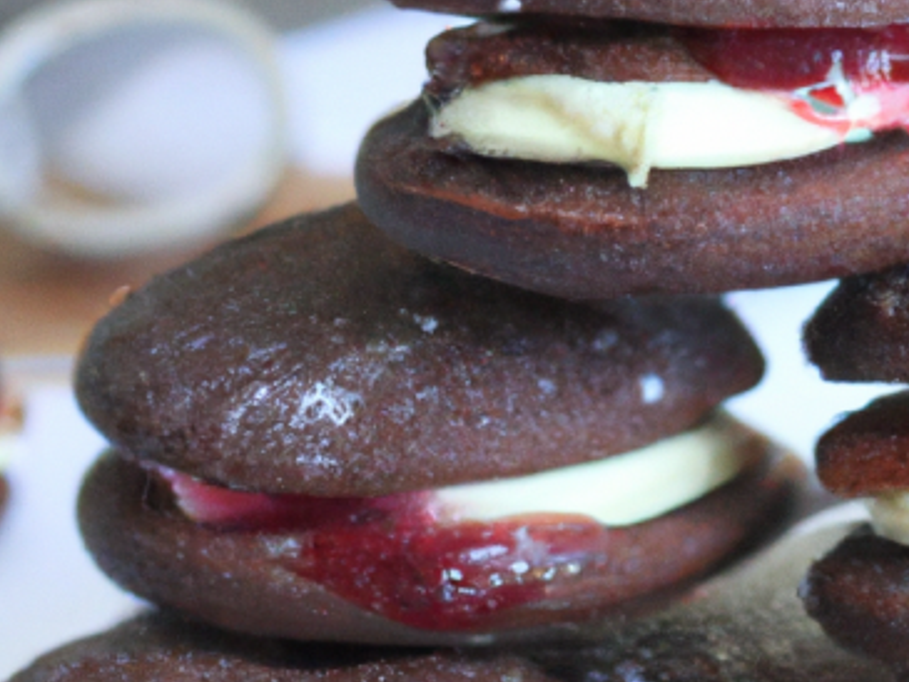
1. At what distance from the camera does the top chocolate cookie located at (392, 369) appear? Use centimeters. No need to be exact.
Depth: 26 cm.
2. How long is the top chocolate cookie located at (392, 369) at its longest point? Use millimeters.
About 69 mm, I think.
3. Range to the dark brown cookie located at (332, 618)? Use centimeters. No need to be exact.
27 cm or so.
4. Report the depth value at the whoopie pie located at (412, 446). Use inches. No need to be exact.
It's roughly 10 in from the lens.
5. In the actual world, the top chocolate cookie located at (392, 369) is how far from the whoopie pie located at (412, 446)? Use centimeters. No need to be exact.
The distance is about 1 cm.
